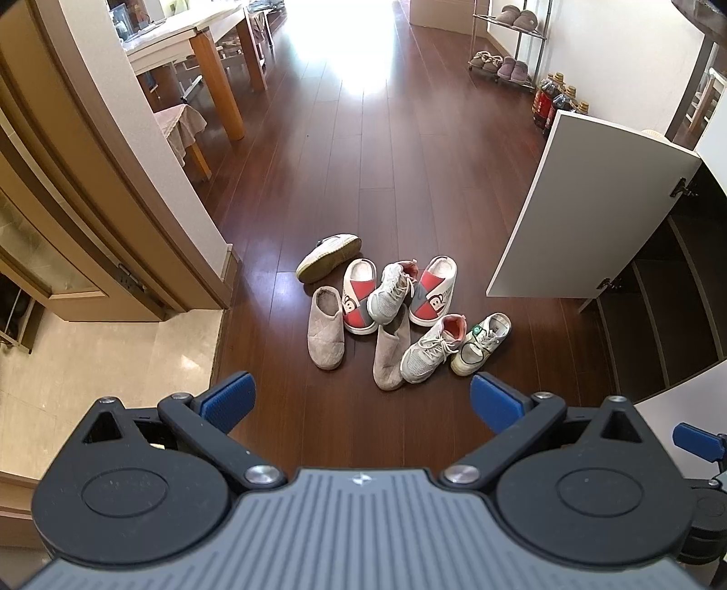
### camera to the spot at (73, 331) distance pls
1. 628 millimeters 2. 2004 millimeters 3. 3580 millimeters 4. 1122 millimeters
4

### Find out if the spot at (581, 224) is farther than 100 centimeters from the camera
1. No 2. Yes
1

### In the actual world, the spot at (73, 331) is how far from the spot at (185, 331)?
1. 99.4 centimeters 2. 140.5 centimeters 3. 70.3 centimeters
3

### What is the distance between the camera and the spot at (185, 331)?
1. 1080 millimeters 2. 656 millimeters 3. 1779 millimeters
1

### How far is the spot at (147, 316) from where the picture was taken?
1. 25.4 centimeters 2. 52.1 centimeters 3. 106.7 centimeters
3

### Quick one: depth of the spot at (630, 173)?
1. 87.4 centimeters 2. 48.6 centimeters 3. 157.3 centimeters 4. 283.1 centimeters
2

